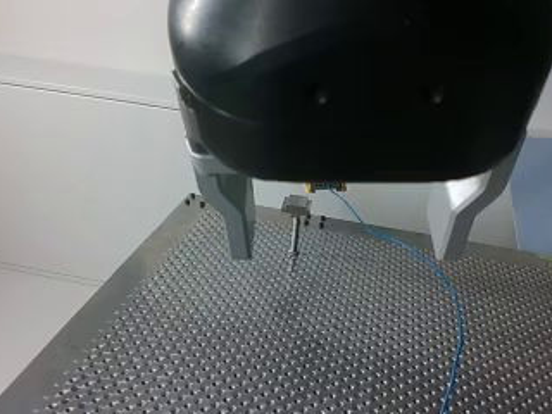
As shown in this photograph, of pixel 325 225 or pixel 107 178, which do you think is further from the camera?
pixel 107 178

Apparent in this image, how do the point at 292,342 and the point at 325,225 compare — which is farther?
the point at 325,225

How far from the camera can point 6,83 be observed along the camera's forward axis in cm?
161.3

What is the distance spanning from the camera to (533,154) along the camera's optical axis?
1.296m

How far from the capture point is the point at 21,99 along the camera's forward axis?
1624mm

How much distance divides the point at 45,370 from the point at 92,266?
126.7 centimetres

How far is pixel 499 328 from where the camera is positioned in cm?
76.0

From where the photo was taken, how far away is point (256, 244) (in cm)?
93.0

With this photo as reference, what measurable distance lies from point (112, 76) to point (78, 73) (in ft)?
0.345

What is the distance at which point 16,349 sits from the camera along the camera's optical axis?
159.1cm

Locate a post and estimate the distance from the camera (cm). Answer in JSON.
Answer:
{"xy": [294, 232], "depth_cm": 89.2}

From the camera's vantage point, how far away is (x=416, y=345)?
71.5 centimetres

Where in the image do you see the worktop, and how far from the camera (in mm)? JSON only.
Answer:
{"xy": [347, 344], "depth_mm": 708}

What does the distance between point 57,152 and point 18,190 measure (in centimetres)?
23.2

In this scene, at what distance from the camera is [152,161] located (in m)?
1.609

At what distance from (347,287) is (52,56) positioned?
141.4 cm

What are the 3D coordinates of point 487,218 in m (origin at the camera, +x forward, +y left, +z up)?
(1.416, -0.581, -0.031)

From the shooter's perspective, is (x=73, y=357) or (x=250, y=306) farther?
(x=250, y=306)

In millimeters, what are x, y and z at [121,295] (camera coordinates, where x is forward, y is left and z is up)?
(771, 223, -129)
